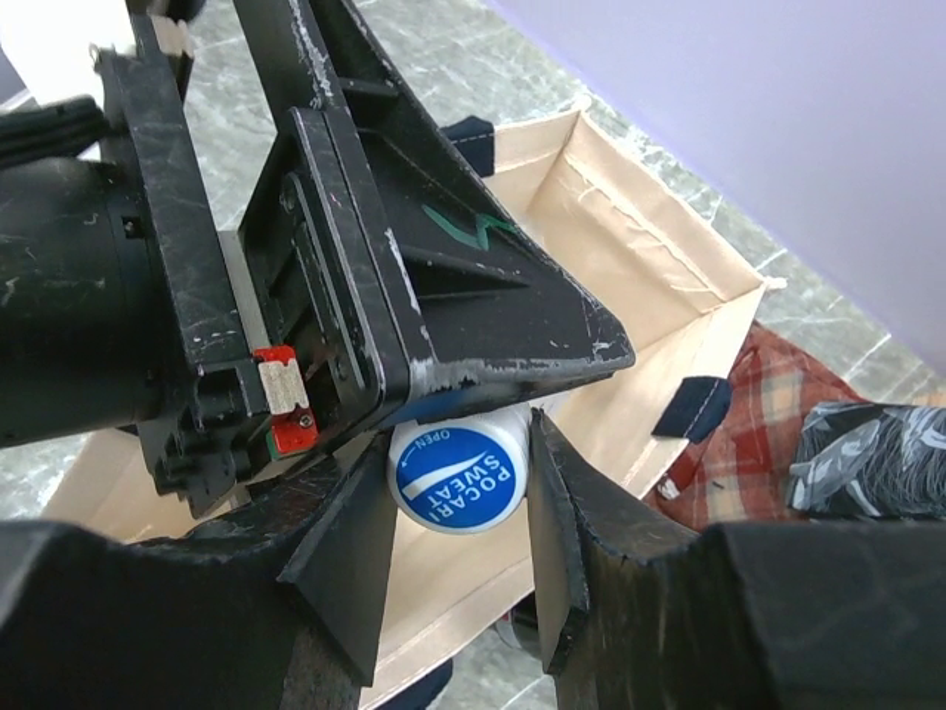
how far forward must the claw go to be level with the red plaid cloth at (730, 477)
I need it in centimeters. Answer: about 16.4 cm
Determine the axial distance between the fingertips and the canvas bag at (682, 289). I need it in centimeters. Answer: about 15.8 cm
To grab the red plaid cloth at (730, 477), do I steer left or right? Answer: right
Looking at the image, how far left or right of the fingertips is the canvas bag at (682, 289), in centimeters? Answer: right: 11.6 cm
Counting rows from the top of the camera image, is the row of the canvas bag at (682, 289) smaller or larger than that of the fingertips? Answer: smaller
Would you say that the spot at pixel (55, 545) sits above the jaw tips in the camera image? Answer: no
